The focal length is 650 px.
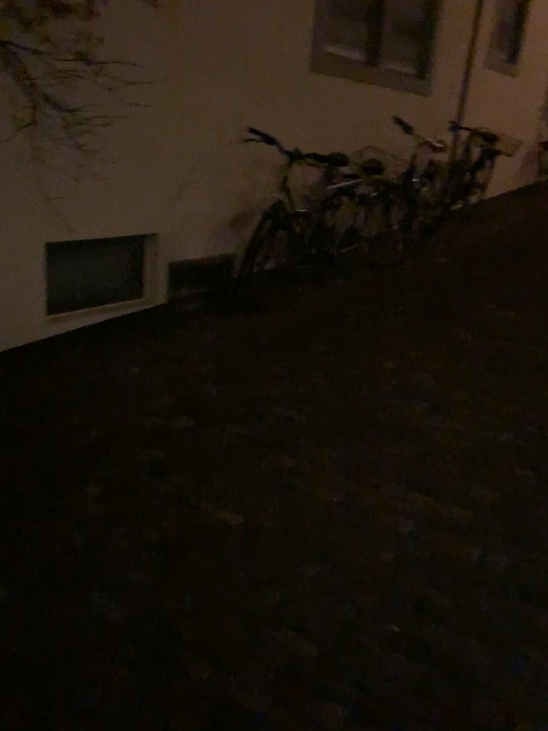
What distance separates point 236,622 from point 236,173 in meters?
3.17

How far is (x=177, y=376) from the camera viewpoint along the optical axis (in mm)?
3352

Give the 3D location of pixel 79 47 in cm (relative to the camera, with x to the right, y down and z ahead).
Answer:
(-86, -140, 287)

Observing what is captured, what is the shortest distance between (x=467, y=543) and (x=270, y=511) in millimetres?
677

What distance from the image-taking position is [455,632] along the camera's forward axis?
1.82m

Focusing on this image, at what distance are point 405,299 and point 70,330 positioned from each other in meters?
2.34

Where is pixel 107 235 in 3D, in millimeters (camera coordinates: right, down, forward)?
(-916, -717, 3581)

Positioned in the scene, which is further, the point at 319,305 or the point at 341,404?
the point at 319,305

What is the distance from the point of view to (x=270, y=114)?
4350 millimetres

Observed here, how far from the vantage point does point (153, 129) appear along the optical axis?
11.8 feet

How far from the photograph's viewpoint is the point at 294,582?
1992 mm

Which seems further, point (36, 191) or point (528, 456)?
point (36, 191)

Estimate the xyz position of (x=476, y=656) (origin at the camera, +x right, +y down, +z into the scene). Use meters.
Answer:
(0.54, 0.77, 1.74)

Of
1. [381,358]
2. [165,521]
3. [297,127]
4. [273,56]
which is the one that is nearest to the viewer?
[165,521]

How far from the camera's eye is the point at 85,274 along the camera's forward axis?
3638 millimetres

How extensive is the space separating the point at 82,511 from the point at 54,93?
5.90ft

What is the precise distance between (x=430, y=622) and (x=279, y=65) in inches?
147

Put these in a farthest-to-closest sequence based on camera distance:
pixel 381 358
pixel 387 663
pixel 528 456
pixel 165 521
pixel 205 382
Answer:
pixel 381 358, pixel 205 382, pixel 528 456, pixel 165 521, pixel 387 663

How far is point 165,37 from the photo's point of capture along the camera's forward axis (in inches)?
134

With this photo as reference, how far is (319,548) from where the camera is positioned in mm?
2141

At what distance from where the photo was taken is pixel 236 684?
165cm

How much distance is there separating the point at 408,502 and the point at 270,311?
2187 mm

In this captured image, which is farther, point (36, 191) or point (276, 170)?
point (276, 170)
